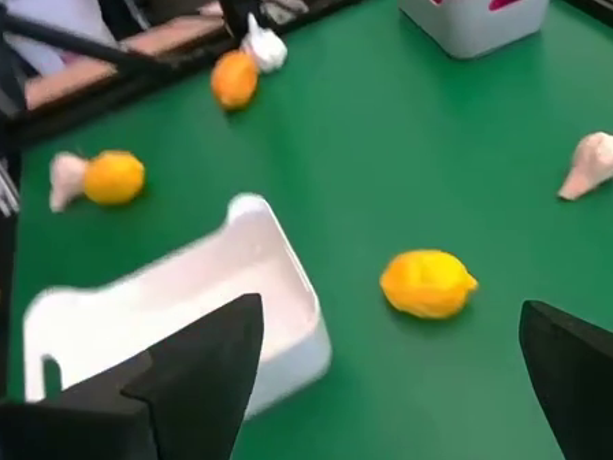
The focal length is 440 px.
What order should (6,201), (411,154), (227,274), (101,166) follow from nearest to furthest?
(227,274) → (411,154) → (101,166) → (6,201)

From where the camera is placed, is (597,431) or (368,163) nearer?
(597,431)

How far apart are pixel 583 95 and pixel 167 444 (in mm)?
508

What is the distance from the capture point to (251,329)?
9.6 cm

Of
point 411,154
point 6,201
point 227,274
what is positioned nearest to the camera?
point 227,274

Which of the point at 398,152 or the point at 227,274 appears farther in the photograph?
the point at 398,152

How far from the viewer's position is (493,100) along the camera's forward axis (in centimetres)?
46.2

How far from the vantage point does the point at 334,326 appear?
0.360m

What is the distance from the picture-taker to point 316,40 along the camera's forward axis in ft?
2.050

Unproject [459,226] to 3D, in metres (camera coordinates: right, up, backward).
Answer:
(0.135, 0.003, -0.381)

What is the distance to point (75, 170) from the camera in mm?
526

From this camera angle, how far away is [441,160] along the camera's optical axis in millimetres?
432

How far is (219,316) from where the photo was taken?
0.091m

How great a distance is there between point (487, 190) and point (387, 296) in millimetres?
148

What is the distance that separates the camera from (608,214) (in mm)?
347

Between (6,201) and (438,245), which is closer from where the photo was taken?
(438,245)

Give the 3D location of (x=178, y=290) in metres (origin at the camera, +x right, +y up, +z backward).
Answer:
(-0.109, -0.053, -0.397)

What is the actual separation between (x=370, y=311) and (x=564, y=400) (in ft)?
0.915

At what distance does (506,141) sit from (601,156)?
9.6cm

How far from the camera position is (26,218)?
55.7 centimetres

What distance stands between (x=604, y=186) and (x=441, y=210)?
0.143 m

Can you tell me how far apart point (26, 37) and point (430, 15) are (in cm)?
47.4

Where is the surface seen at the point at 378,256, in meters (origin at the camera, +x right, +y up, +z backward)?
(0.064, -0.024, -0.387)
